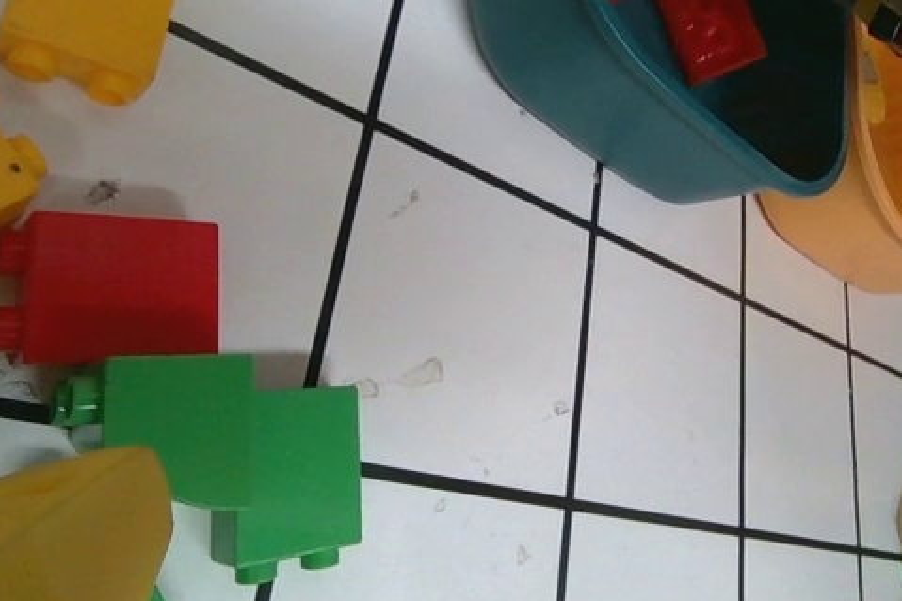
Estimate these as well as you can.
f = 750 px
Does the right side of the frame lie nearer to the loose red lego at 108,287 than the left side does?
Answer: No
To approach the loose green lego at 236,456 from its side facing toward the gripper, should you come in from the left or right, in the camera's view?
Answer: Right
